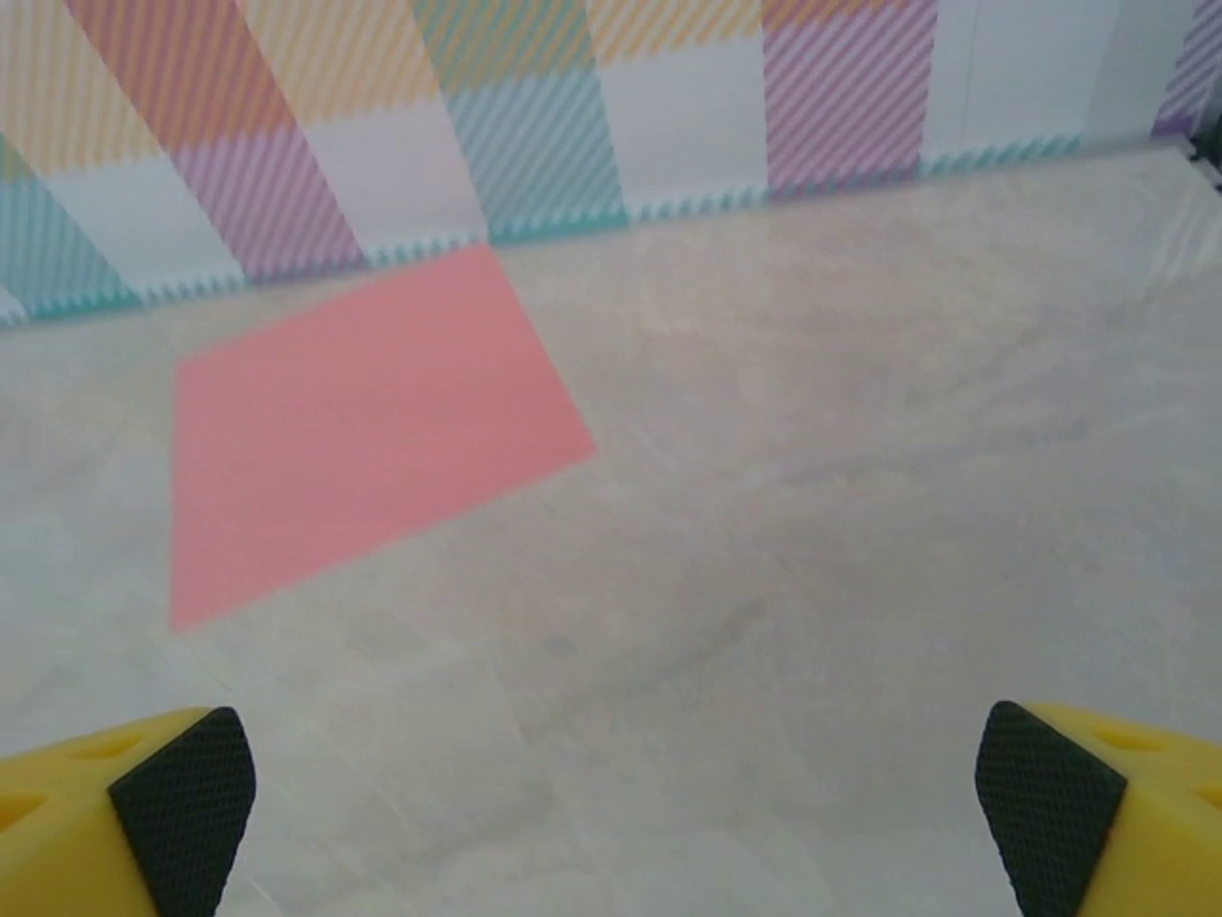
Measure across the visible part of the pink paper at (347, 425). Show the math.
Real span ≈ 19.5 cm
Edge pixels: (174, 500), (539, 344)
Span in the image = √((539 − 174)² + (500 − 344)²) = 397 px
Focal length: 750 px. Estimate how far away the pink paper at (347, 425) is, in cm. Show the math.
Depth = focal length × real span / span in the image = 750 × 19.5 / 397 = 36.8 cm
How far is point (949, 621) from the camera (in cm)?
25.1
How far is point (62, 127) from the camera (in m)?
0.42
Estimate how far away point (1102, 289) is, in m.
0.33
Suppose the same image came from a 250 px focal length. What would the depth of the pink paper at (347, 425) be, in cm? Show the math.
Depth = focal length × real span / span in the image = 250 × 19.5 / 397 = 12.3 cm
